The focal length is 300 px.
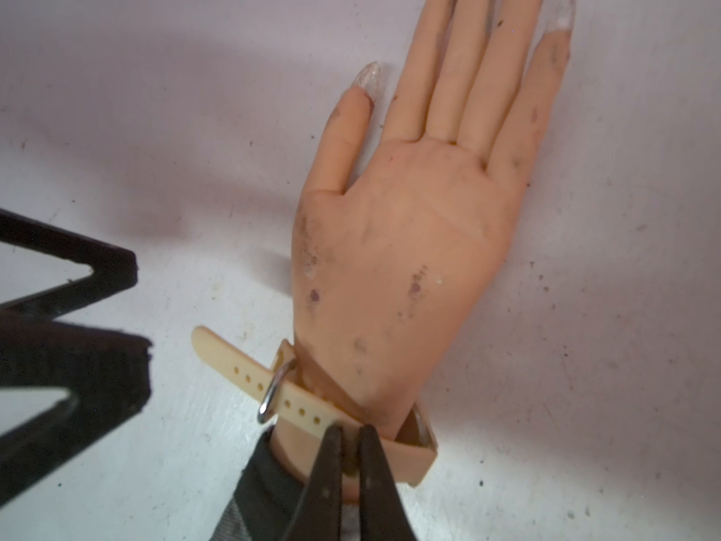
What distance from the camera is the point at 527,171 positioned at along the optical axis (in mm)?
112

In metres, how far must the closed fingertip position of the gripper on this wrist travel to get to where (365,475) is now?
0.024

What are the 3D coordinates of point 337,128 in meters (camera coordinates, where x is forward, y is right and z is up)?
(0.136, -0.010, 0.060)

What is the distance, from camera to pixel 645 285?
0.124 meters

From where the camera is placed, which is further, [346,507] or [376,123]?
[376,123]

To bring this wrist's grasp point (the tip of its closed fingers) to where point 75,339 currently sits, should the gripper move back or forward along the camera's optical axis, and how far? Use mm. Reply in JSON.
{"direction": "back", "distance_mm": 31}

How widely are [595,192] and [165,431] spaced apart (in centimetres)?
23.8

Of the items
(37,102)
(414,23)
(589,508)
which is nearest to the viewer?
(589,508)

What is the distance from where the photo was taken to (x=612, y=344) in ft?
0.407

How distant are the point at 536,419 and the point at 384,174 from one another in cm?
11.5

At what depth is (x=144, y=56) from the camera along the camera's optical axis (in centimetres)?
18.5

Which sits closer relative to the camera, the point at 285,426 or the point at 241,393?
the point at 285,426

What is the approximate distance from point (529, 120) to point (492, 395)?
4.10 inches

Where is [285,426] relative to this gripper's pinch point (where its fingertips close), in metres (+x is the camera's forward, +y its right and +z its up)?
(0.017, -0.029, -0.003)

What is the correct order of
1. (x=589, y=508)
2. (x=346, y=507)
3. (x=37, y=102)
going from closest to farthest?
(x=346, y=507)
(x=589, y=508)
(x=37, y=102)

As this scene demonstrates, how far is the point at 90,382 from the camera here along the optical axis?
6.5 cm

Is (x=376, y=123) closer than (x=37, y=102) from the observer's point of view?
Yes

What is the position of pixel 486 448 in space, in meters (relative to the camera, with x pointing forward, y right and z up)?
(0.131, 0.054, -0.072)

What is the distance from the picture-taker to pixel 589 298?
0.127 metres

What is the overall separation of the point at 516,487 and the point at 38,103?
1.136ft

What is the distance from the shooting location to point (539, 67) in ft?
0.373

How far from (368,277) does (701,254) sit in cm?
13.4

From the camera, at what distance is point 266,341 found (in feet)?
0.508

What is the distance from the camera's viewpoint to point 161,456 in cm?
16.3

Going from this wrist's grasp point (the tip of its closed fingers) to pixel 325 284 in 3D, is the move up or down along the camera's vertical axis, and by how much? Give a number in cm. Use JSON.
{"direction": "up", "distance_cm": 4.6}

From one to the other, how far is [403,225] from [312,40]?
0.118m

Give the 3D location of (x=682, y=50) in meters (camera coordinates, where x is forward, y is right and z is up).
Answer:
(0.128, 0.137, 0.087)
